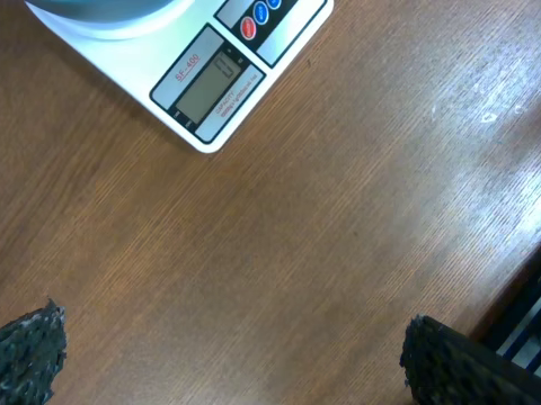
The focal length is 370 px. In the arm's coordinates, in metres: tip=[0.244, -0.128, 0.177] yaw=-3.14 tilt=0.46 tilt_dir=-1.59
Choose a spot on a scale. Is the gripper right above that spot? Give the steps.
Scale: at (198, 55)
Spot straight below the gripper: (236, 247)
Error right in the picture ≈ -0.028 m
Error up in the picture ≈ 0.139 m
Picture right, in the arm's axes = (cos(yaw), sin(yaw)) = (cos(-3.14), sin(-3.14)) = (-1.000, -0.002)
Picture up, in the arm's axes = (-sin(yaw), cos(yaw)) = (0.002, -1.000)
Move = error right * picture right + error up * picture up = -0.028 * (-1.000, -0.002) + 0.139 * (0.002, -1.000) = (0.028, -0.139) m
Goal = tip + move = (0.244, -0.128) + (0.028, -0.139) = (0.272, -0.267) m
Distance to move = sqrt(0.028^2 + (-0.139)^2) = 0.142 m
Lined up (within 0.02 m)? 0.142 >= 0.02, so no
